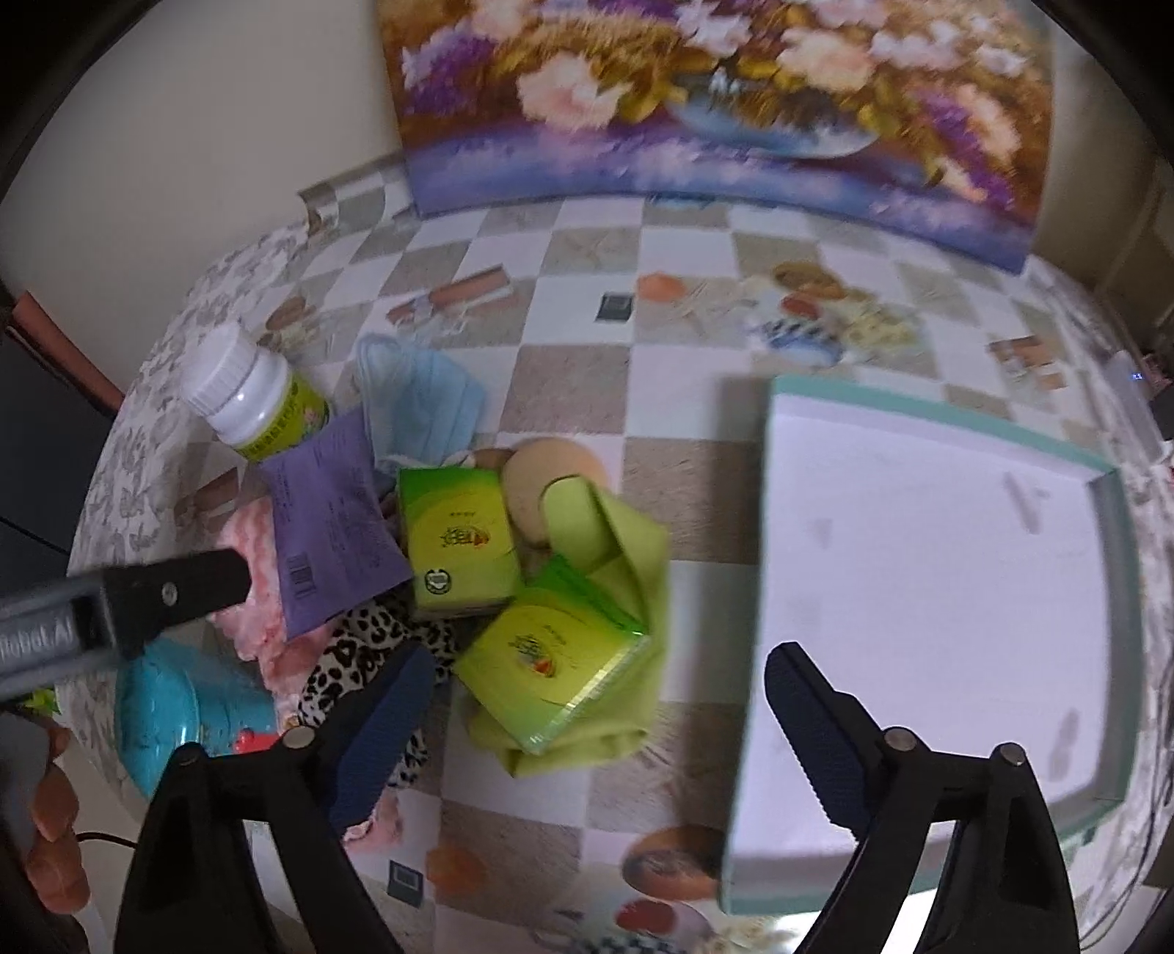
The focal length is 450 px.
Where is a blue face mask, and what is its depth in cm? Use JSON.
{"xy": [419, 399], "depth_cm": 21.0}
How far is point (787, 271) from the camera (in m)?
0.255
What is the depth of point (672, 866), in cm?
14.9
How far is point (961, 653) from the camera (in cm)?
15.9
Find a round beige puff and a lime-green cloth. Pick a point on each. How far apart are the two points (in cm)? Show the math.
Round beige puff: at (526, 476), depth ≈ 20.3 cm
Lime-green cloth: at (617, 588), depth ≈ 17.8 cm
Difference across the image ≈ 6.2 cm
Depth difference = 20.3 − 17.8 = 2.5 cm
Straight-line distance = √(difference across the image² + depth difference²) = √(6.2² + 2.5²) = 6.7 cm
